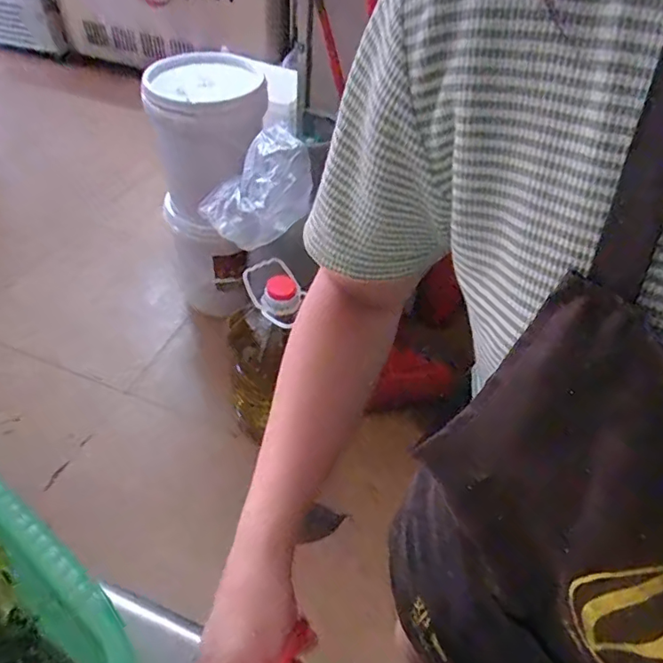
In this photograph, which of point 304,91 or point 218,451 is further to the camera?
point 218,451

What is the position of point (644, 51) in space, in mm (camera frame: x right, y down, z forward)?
(102, -91, 174)

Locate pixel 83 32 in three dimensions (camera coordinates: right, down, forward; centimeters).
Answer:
(-107.0, -129.3, 230.5)

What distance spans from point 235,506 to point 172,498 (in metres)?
0.164

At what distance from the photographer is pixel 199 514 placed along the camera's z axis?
1.382 metres

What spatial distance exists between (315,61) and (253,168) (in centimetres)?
37.0

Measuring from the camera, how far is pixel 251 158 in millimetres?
1126

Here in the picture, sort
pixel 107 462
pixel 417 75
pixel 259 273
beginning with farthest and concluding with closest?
1. pixel 107 462
2. pixel 259 273
3. pixel 417 75

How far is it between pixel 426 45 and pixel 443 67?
0.039ft

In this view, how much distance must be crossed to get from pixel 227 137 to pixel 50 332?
80.9cm

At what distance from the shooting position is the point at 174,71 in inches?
50.99

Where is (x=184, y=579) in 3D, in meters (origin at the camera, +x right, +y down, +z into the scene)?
(-0.352, 0.594, 1.275)

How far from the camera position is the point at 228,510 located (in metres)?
1.414

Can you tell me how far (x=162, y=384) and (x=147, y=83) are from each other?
0.815 m

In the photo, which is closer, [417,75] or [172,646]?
[417,75]

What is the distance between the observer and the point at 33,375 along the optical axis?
1518 mm

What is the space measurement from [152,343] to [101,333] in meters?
0.158

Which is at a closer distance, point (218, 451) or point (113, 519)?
point (113, 519)

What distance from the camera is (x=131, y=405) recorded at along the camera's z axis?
1.512 metres

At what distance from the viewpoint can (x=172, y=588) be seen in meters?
1.262

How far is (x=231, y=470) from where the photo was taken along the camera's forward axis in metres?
1.465

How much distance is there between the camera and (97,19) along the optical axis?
2273 millimetres

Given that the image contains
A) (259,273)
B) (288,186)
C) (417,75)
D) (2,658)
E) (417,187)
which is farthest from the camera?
(259,273)
